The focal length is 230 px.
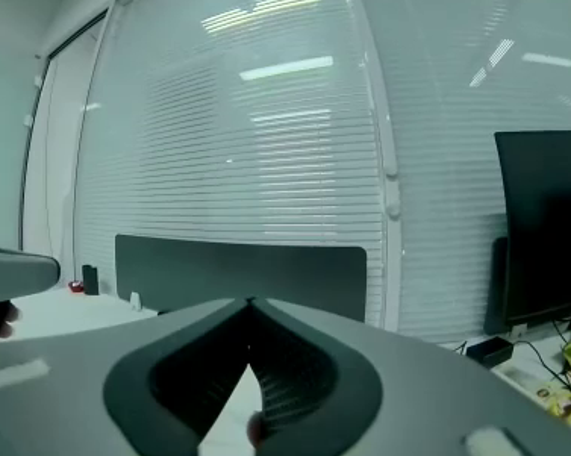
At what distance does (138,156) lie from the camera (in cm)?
67.4

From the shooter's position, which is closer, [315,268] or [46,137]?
[315,268]

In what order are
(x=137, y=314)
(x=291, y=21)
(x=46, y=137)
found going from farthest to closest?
1. (x=46, y=137)
2. (x=137, y=314)
3. (x=291, y=21)

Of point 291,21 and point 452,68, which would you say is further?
point 291,21

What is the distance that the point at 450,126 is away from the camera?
0.471m

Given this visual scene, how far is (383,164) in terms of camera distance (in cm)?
50.6

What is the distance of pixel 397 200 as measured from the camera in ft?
1.655

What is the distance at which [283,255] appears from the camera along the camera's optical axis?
540 millimetres

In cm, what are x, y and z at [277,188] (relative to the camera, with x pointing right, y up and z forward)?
(-1.8, 9.9, 57.2)

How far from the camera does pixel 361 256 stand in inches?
19.78

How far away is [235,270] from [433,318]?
0.500m

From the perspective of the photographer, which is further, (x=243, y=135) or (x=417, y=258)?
(x=243, y=135)

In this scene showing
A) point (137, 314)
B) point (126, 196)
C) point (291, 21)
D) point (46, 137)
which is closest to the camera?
point (291, 21)

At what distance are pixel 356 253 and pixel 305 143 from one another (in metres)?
0.293

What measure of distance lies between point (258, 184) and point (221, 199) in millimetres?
114

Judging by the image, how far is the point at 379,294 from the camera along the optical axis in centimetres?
53.1

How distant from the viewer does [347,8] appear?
0.488 m

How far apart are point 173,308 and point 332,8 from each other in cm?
103.5

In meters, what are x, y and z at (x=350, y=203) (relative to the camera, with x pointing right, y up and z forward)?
(0.155, 0.055, 0.536)

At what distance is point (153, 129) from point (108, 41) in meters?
0.765

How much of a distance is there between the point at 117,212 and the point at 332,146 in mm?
770

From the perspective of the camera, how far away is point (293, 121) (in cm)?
55.3

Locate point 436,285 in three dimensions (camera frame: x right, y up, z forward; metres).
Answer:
(0.357, -0.144, 0.505)
